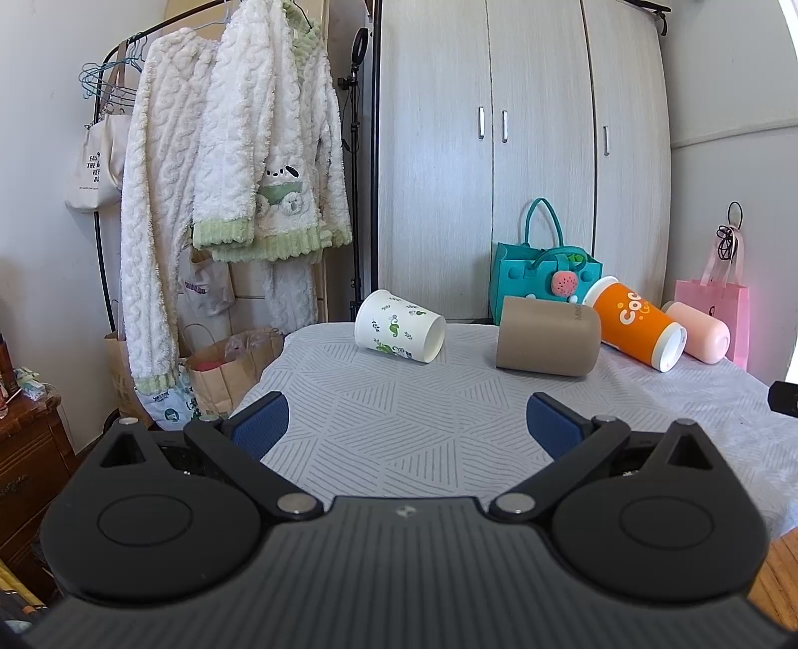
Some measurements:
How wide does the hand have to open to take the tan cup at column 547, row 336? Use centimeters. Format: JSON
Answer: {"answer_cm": 7.3}
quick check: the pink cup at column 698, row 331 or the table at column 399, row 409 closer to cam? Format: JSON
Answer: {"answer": "table"}
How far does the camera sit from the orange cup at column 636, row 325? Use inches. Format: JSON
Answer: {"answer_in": 14.8}
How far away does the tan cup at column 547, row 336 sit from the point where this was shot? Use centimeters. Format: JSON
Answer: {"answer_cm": 33.9}
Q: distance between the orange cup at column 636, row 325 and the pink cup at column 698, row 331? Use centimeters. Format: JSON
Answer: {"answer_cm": 11.1}
